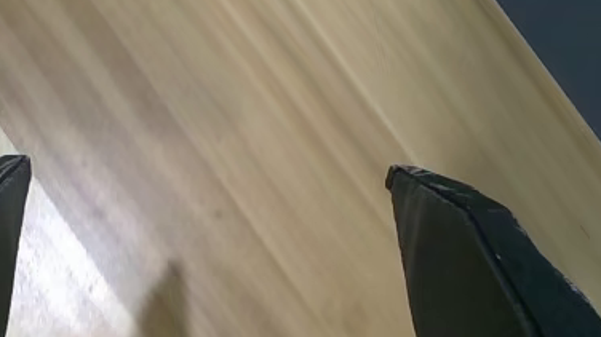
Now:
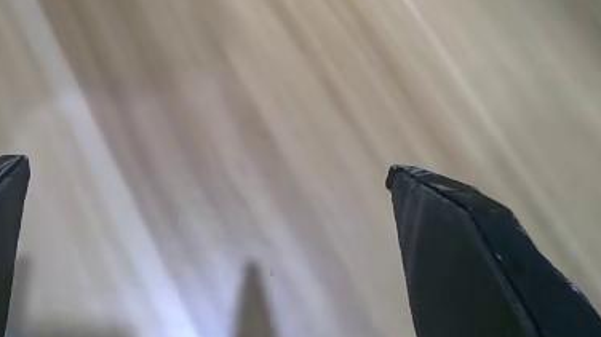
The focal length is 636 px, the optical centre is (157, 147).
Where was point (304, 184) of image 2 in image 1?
[99, 5]
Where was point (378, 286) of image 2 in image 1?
[171, 87]
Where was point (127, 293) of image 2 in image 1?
out of view
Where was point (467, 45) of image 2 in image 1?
out of view
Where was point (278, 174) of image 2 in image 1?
out of view
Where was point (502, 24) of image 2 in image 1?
out of view
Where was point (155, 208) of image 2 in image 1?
out of view
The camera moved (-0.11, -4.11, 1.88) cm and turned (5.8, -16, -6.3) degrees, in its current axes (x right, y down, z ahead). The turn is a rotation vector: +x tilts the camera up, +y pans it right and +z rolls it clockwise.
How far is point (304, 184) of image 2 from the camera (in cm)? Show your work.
In image 1: (99, 5)
Lens distortion: small
With the camera's turn undone = (99, 5) rotated by (-5.8, 16, 6.3) degrees = (290, 74)
Disparity in y = 74 − 184 = -110 px
Pixels from centre = 74 − 147 = -73 px
Depth = (focal length × move down − pixels from centre × move ahead) ÷ disparity = (636 × (-4.11) − (-73) × 1.88) ÷ (-110) = (-2613.96 − (-137.24)) ÷ (-110) = -2476.72 ÷ (-110) = 22.5 cm
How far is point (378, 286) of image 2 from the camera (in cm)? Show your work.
In image 1: (171, 87)
Lens distortion: small
With the camera's turn undone = (171, 87) rotated by (-5.8, 16, 6.3) degrees = (357, 163)
Disparity in y = 163 − 286 = -123 px
Pixels from centre = 163 − 147 = 16 px
Depth = (focal length × move down − pixels from centre × move ahead) ÷ disparity = (636 × (-4.11) − 16 × 1.88) ÷ (-123) = (-2613.96 − 30.08) ÷ (-123) = -2644.04 ÷ (-123) = 21.5 cm
